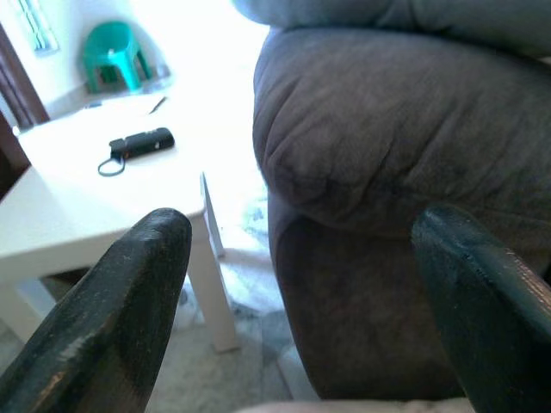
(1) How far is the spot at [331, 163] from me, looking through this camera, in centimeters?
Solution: 18.4 centimeters
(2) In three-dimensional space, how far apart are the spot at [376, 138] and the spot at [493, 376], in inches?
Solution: 5.1 inches
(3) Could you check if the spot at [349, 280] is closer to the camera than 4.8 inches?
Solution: No
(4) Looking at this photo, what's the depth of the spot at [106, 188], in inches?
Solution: 22.7 inches
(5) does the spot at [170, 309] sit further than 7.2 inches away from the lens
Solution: No
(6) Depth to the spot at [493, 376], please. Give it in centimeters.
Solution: 6.5 centimeters
